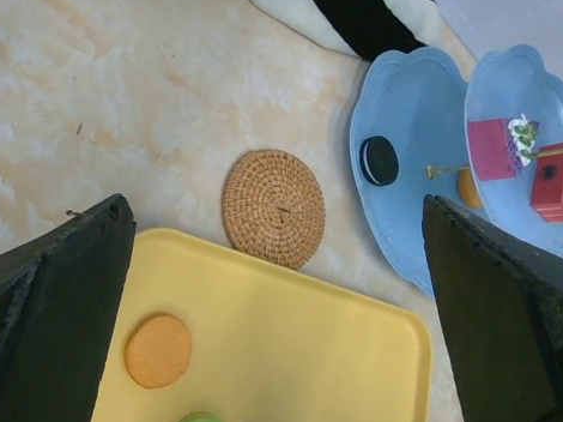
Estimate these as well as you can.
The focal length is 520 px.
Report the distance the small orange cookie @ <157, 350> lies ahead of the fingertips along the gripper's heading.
around 2.5 cm
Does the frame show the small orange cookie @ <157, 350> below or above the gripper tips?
below
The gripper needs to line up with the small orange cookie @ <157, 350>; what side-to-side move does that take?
left 7.3 cm
